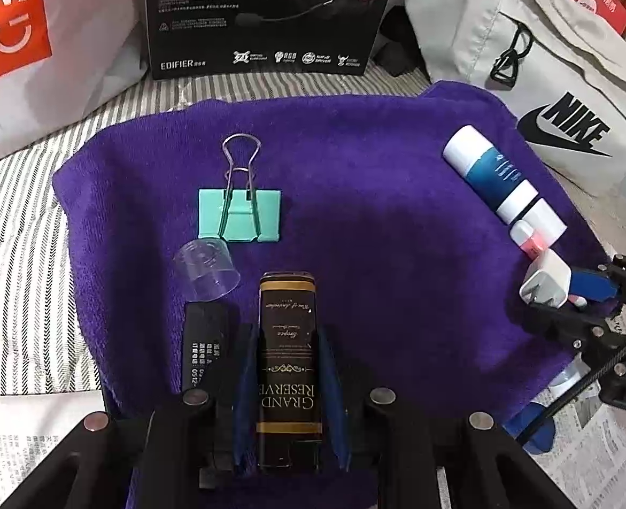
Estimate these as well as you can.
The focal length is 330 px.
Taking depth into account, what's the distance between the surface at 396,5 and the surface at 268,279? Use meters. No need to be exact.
Approximately 0.38 meters.
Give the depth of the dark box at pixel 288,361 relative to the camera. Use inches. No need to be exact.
Approximately 4 inches.
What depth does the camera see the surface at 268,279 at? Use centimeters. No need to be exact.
Approximately 13 centimeters.
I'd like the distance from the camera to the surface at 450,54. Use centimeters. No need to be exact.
Approximately 26 centimeters.
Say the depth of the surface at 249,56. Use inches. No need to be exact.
Approximately 10 inches.
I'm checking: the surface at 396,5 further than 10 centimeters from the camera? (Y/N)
Y.
